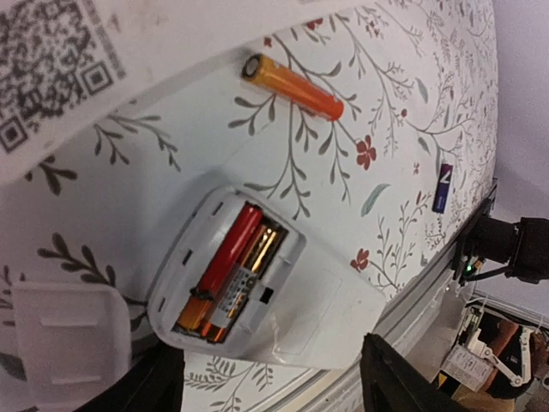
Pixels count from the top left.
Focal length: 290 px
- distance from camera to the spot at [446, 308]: 382 mm
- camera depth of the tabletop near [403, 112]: 161 mm
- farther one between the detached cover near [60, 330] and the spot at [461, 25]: the spot at [461, 25]
